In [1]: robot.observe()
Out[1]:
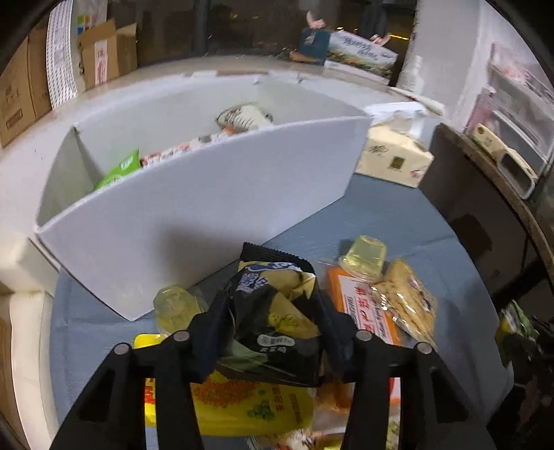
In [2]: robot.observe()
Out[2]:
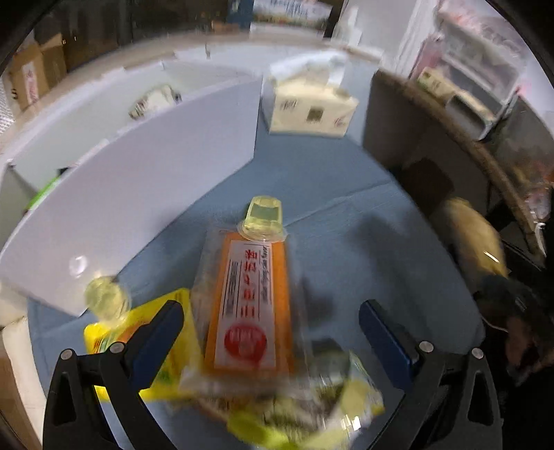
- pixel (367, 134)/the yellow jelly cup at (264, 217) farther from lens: pixel (367, 134)
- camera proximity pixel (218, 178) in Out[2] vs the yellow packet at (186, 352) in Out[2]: yellow packet at (186, 352) in Out[2]
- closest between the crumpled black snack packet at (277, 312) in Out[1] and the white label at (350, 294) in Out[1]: crumpled black snack packet
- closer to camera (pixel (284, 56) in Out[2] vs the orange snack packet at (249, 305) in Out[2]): orange snack packet at (249, 305) in Out[2]
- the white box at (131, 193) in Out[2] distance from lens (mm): 137
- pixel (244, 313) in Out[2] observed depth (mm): 132
